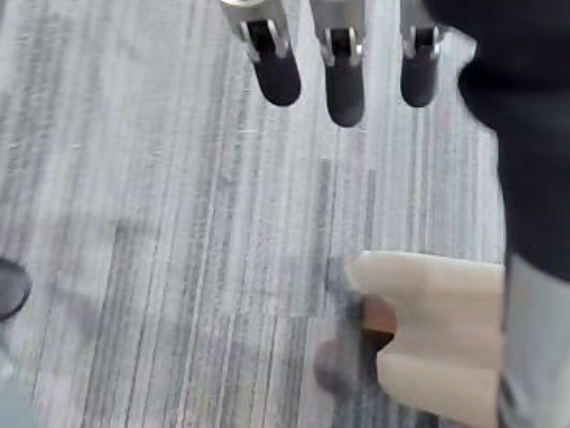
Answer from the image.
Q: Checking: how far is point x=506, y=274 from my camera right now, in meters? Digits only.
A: 0.074
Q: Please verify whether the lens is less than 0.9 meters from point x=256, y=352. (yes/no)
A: Yes
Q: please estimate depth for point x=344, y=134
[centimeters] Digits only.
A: 65.3
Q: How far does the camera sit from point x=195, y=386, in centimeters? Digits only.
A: 58.3
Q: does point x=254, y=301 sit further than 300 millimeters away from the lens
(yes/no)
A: Yes
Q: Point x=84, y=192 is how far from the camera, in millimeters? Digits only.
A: 564
